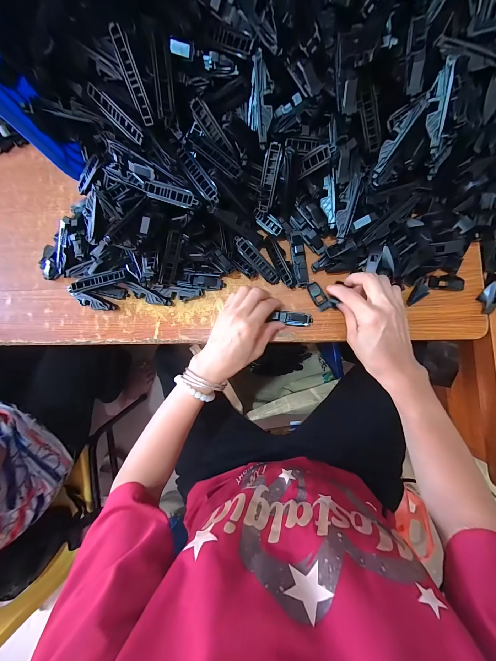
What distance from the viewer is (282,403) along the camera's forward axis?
52.1 cm

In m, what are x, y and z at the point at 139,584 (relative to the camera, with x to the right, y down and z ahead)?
(-0.093, 0.217, 0.202)

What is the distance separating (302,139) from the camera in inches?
11.39

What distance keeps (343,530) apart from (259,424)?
387mm

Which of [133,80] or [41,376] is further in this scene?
[41,376]

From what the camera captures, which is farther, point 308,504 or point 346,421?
point 346,421

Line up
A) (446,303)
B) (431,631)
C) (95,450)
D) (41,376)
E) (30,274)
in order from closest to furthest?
1. (431,631)
2. (446,303)
3. (30,274)
4. (41,376)
5. (95,450)

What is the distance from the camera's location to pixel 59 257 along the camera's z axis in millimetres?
363

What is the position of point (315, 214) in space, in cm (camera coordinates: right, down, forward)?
(9.0, -15.5, 31.5)

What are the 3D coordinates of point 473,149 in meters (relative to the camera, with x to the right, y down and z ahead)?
(0.276, -0.222, 0.289)

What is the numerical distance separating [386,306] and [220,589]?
0.979ft

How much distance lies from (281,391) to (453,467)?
0.44m

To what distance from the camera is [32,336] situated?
0.38 meters

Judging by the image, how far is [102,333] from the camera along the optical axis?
367mm

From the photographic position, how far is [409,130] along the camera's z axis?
0.27 m

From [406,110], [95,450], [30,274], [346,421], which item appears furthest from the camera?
[95,450]

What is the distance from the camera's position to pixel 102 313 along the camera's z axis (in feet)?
1.22

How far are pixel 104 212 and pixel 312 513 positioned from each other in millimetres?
444

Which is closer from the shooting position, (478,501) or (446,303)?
(478,501)

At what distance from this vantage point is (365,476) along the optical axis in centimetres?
45.1

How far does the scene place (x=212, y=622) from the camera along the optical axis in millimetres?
168

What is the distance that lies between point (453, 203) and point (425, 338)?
180 mm

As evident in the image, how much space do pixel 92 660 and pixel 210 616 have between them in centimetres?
7.8
